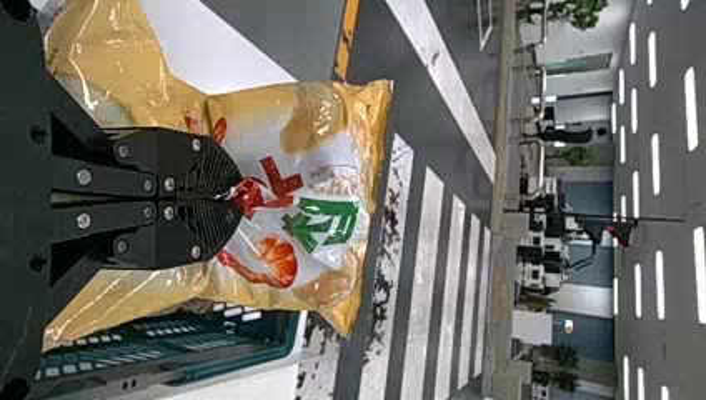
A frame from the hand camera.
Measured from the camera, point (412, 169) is 3.02 meters away.
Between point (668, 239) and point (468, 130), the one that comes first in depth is point (468, 130).
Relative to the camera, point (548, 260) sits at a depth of 8.62 meters.
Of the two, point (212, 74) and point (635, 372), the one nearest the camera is point (212, 74).
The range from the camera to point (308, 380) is 1.86 meters.
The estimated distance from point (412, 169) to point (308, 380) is 1.81 meters.
